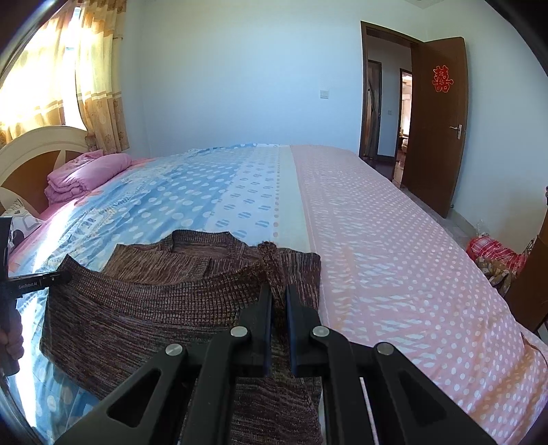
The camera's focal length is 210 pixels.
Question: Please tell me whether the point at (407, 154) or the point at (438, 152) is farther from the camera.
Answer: The point at (407, 154), it's more distant.

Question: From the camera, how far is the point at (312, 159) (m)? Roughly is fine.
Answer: The camera is 0.95m from the point at (312, 159).

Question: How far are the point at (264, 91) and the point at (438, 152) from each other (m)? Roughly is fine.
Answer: I'd say 2.01m.

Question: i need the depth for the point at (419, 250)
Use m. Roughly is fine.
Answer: Estimated at 0.38m.

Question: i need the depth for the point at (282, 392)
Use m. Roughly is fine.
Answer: Roughly 0.17m.

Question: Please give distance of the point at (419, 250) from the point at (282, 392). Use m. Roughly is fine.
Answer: Close to 0.39m.

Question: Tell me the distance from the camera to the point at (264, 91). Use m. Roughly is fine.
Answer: The depth is 1.82m.

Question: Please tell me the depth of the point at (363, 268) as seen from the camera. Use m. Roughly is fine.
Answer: About 0.34m.

